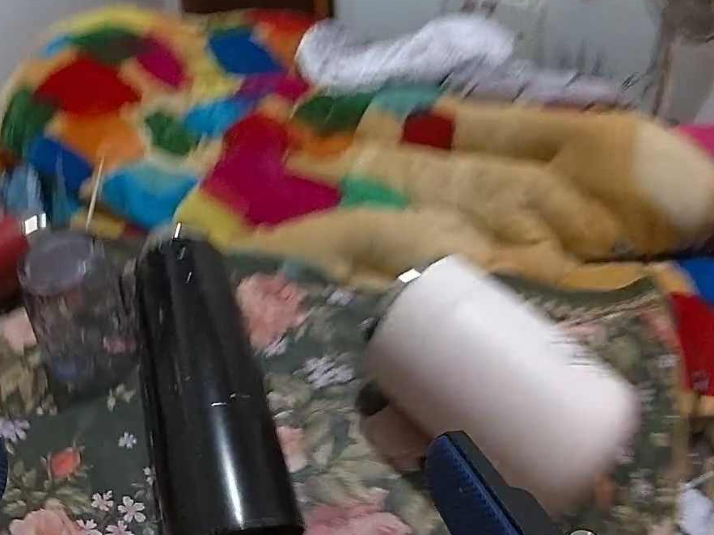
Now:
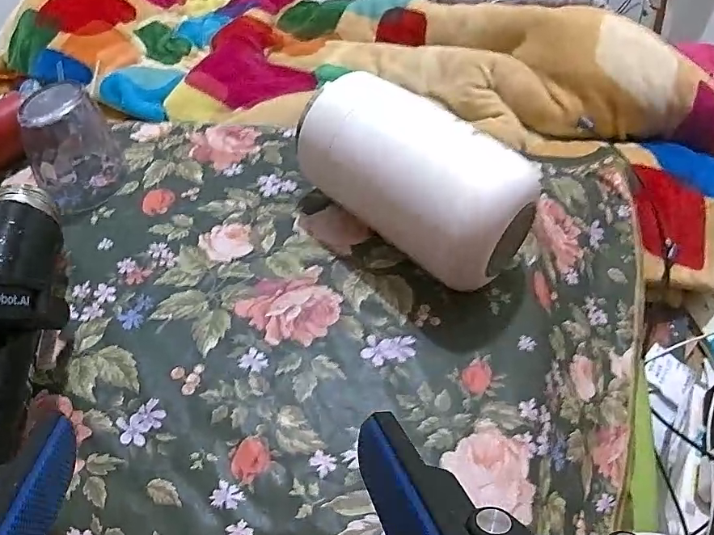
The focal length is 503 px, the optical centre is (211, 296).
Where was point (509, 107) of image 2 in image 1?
[547, 230]
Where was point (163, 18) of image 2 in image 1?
[170, 103]
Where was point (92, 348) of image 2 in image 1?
out of view
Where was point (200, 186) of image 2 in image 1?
hidden
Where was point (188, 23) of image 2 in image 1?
[196, 111]
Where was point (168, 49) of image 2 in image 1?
[175, 140]
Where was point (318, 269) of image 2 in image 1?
[381, 491]
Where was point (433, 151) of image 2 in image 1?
[536, 388]
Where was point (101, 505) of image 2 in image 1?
out of view
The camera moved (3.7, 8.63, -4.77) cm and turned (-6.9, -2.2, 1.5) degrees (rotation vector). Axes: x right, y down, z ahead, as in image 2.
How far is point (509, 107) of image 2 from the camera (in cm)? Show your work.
In image 1: (547, 230)
Lens distortion: too large to triangulate
Estimated depth ≈ 49.2 cm
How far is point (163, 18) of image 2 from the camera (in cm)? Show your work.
In image 1: (170, 103)
Lens distortion: too large to triangulate
Estimated depth ≈ 78.9 cm
